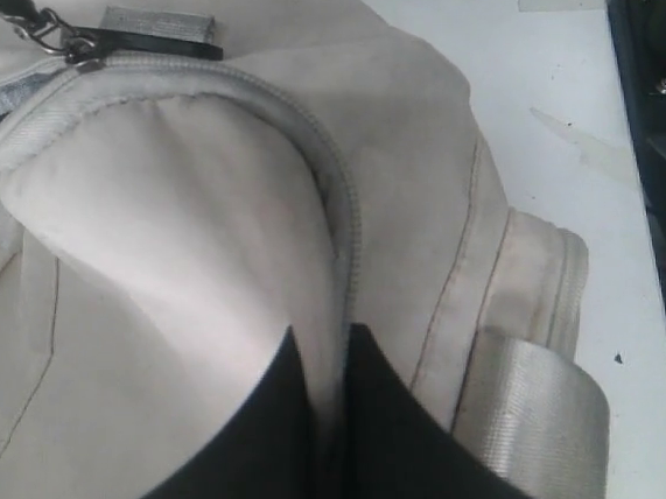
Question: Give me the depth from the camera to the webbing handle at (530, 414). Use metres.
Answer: 0.162 metres

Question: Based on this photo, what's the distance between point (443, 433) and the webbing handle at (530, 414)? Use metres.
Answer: 0.093 metres

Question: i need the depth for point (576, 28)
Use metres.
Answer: 0.363 metres

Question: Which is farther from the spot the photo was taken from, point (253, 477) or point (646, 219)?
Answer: point (646, 219)

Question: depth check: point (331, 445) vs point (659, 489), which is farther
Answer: point (659, 489)

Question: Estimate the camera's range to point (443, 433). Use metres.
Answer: 0.080 metres

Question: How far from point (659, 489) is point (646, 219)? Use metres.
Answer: 0.131 metres

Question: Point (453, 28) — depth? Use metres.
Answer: 0.373 metres

